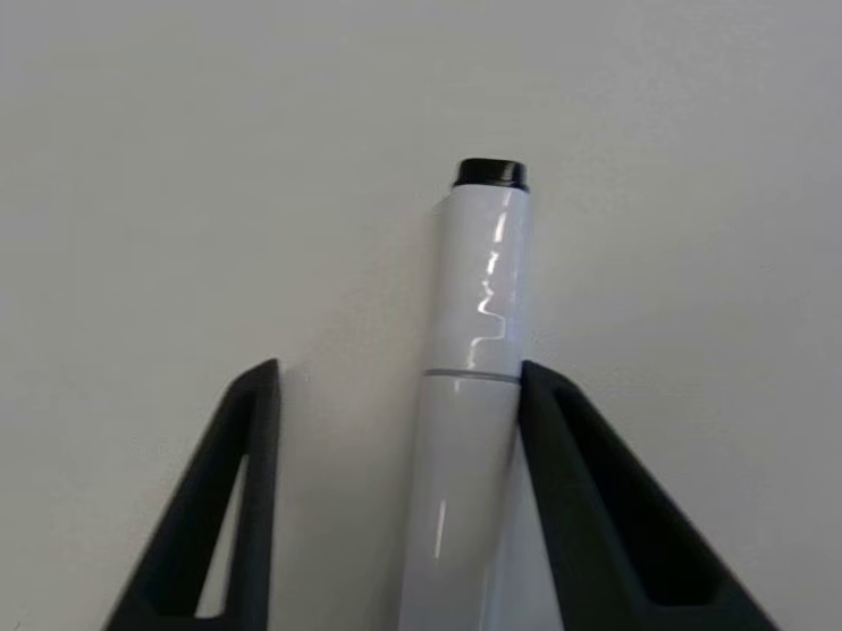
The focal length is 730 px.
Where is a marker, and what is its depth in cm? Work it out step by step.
Location: (473, 359)
Endpoints: (413, 476), (506, 485)
Size in the image = √((506 - 413)² + (485 - 476)²) = 93 px
True size ≈ 1.5 cm
Distance from the camera = focal length × true size / size in the image = 730 × 1.5 / 93 = 11.8 cm
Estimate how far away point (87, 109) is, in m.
0.138
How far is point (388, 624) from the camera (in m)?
0.130
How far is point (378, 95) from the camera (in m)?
0.136
